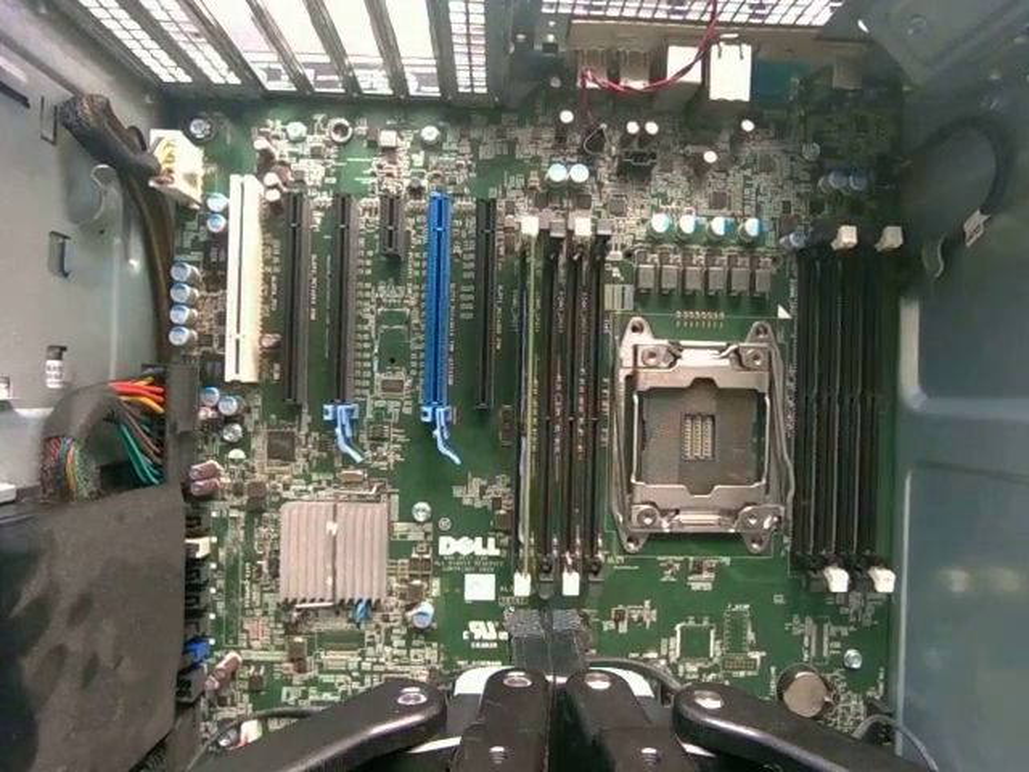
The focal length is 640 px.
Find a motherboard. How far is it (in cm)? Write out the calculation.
Pixel: (552, 354)
Edges: (201, 398), (891, 405)
Apparent size = sqrt((891 - 201)^2 + (405 - 398)^2) = 690 px
True size ≈ 30.5 cm
Depth = focal length * true size / apparent size = 640 * 30.5 / 690 = 28.3 cm
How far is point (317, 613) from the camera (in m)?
0.28
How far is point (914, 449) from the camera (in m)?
0.28
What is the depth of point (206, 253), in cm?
27.3
